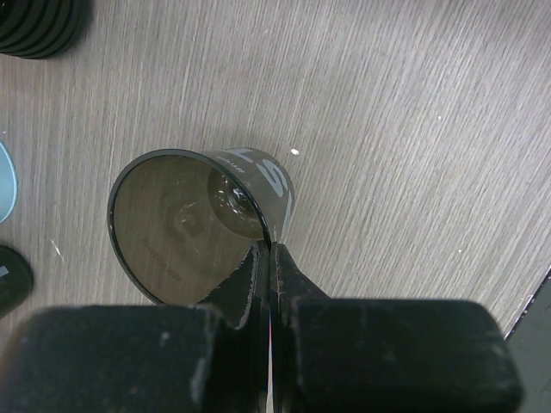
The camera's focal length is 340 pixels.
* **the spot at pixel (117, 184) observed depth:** 0.156 m
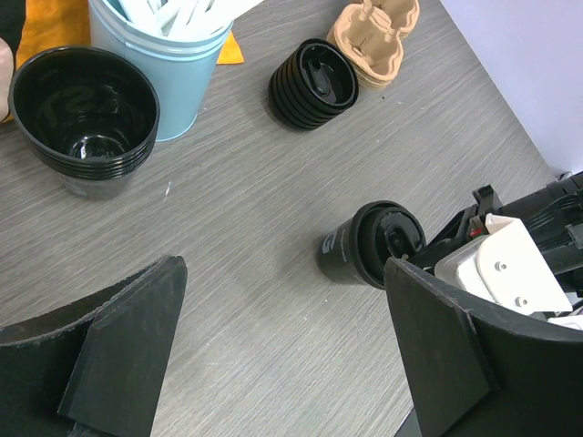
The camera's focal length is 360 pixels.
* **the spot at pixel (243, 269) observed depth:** 0.385 m
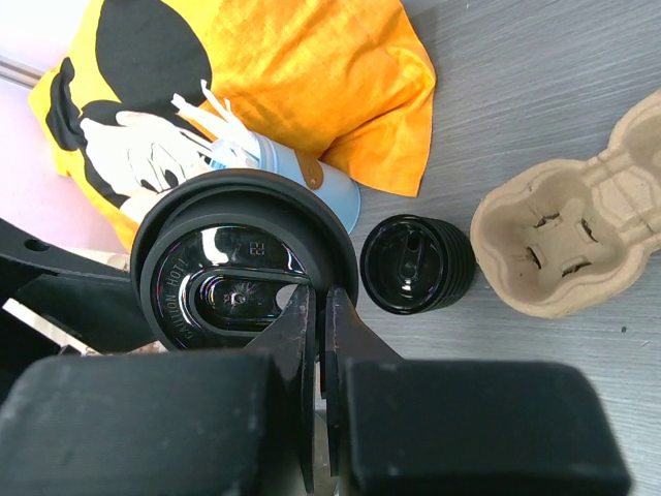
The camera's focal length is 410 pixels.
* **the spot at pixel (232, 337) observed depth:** 0.151 m
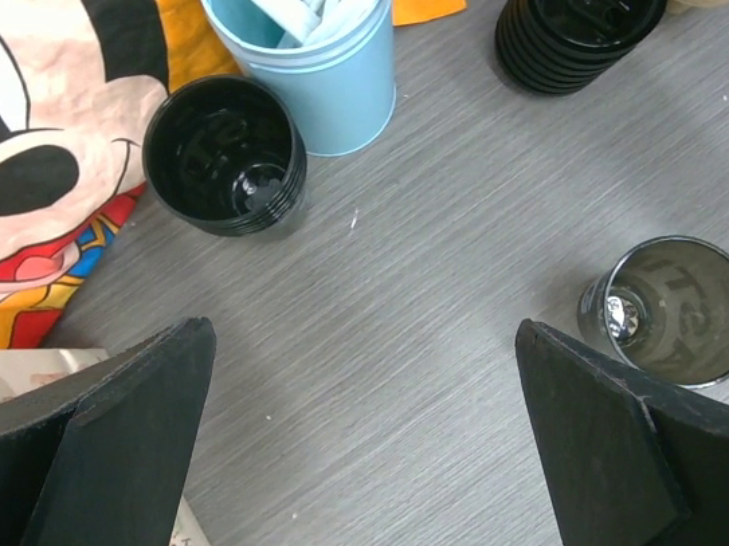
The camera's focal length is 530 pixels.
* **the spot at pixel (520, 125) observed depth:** 0.412 m
